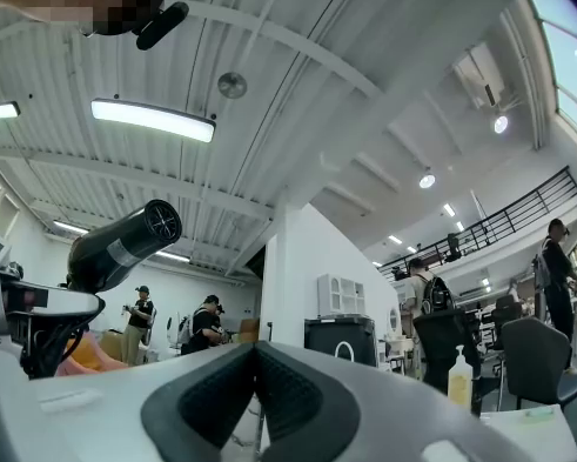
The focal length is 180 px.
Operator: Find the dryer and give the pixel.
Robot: (121,247)
